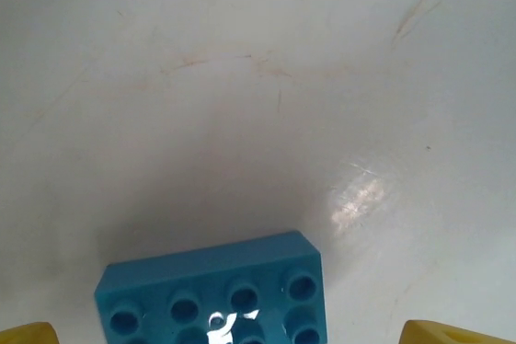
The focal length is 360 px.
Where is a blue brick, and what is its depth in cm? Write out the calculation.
Pixel: (194, 313)
Edge pixels: (104, 329), (322, 290)
Apparent span = √((322 − 104)² + (329 − 290)²) = 221 px
Actual span ≈ 6.0 cm
Distance from the camera = focal length × actual span ÷ apparent span = 360 × 6.0 ÷ 221 = 9.8 cm
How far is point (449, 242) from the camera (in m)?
0.126
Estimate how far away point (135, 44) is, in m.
0.099
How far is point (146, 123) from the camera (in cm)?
10.5
